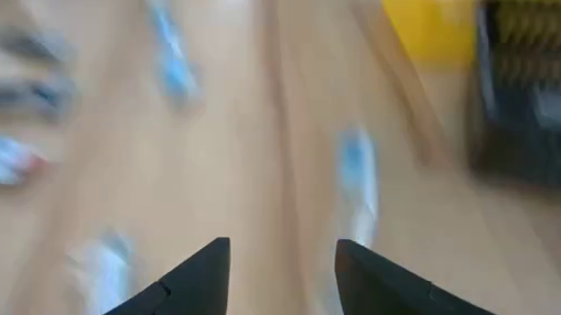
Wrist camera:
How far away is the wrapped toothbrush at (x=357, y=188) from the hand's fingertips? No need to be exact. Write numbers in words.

ninety-five millimetres

